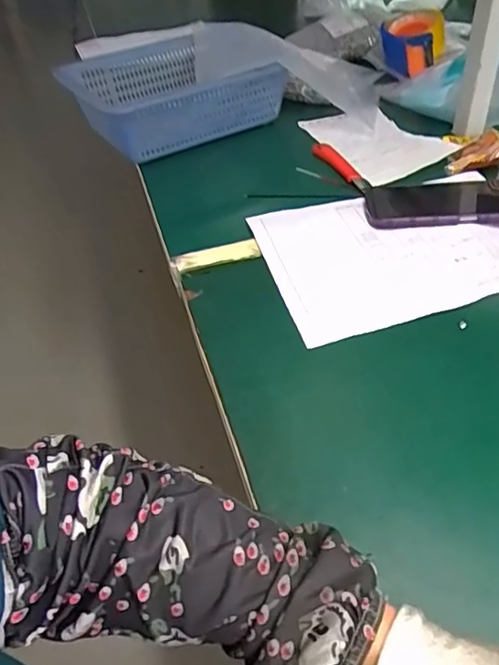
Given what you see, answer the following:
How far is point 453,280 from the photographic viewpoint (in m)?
0.52

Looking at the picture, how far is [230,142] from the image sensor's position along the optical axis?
0.83m

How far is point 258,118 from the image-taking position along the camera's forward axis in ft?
2.70

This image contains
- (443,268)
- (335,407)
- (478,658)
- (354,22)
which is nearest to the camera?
(478,658)

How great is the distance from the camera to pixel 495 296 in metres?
0.50

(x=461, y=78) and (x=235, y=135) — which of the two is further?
(x=235, y=135)

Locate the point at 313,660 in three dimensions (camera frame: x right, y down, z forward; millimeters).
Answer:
(30, 153, 266)

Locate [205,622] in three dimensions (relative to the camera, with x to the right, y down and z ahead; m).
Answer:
(-0.022, 0.144, 0.285)

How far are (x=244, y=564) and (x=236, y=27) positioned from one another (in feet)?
2.77

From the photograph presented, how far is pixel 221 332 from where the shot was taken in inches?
20.32

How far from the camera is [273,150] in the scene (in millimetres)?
866

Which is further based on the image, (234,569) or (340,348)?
(340,348)

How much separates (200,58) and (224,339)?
1.999 feet

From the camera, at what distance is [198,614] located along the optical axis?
29.0 cm

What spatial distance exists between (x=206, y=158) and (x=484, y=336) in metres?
0.52

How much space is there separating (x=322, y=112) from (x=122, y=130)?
335mm

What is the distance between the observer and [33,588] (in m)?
0.26

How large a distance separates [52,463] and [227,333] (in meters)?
0.24

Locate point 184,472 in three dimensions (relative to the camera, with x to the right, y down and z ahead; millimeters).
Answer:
(-37, 79, 320)

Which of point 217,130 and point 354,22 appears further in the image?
point 354,22

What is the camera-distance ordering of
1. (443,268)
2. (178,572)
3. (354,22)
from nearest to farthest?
(178,572), (443,268), (354,22)

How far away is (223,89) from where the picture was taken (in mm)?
734

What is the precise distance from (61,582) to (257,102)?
0.70 m
